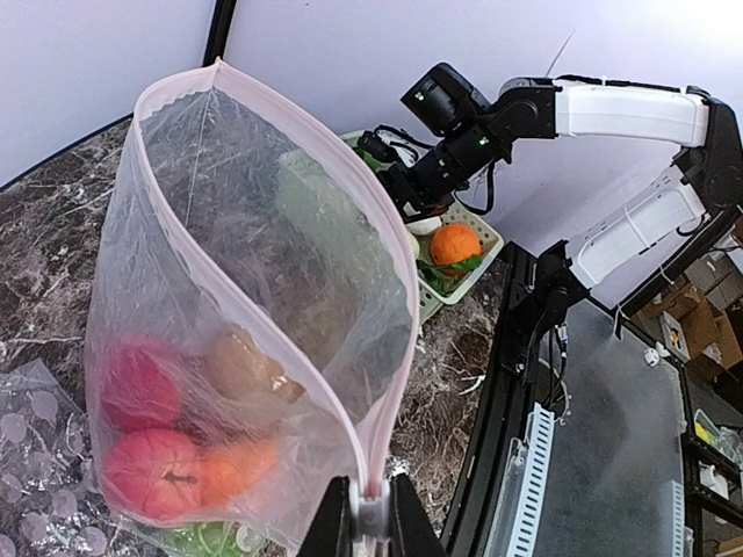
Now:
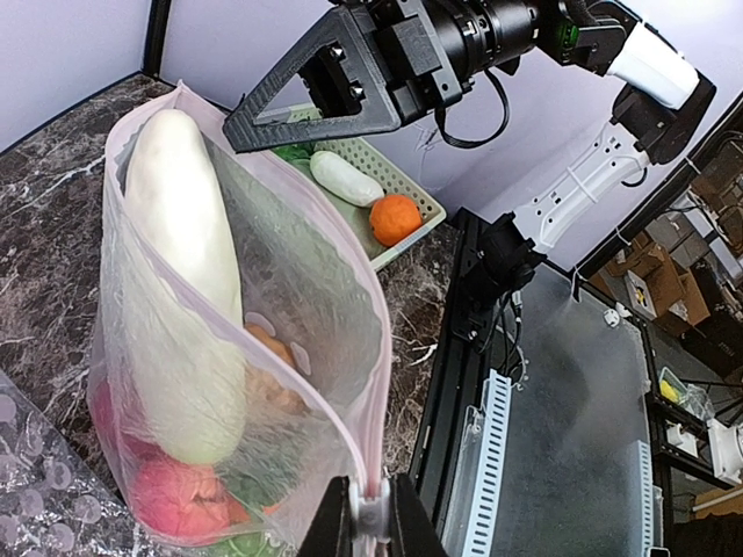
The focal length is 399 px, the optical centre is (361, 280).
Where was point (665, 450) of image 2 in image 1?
[698, 491]
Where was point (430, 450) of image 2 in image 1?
[473, 480]
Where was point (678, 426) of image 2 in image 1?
[711, 468]
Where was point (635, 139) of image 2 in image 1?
[682, 175]
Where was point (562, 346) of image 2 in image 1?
[603, 383]
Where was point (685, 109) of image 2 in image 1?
moved
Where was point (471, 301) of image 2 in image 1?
[519, 334]
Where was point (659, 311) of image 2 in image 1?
[693, 354]
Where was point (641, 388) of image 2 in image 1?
[677, 428]
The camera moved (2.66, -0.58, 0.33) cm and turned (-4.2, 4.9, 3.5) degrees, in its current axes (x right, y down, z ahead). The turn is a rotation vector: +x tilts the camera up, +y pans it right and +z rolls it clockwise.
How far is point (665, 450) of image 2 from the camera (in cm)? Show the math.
Match in image 1: (698, 491)
Lens distortion: too large to triangulate
Depth by eye ≈ 54.9 cm
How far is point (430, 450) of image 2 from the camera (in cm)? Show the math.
Match in image 1: (473, 480)
Lens distortion: too large to triangulate
Depth by eye ≈ 42.3 cm
